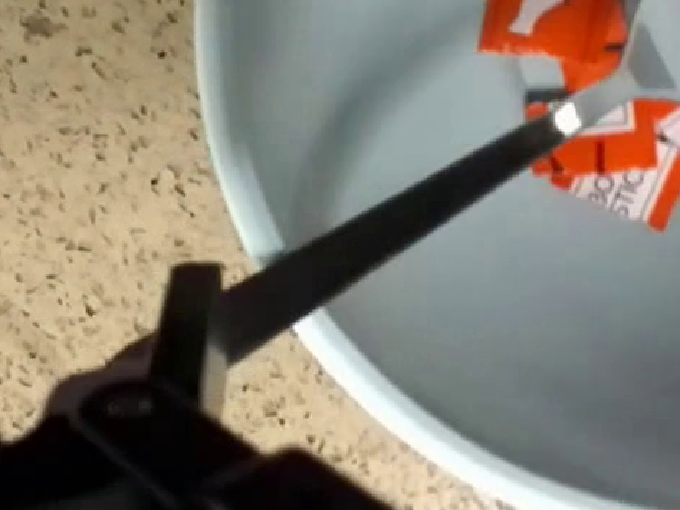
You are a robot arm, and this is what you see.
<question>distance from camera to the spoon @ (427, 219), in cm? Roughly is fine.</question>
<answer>Looks like 19 centimeters.</answer>
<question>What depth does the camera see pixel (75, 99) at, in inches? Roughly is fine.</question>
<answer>It's about 11 inches away.</answer>
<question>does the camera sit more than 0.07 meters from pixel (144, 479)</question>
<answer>Yes.</answer>
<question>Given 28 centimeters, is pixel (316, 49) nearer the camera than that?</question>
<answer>Yes.</answer>
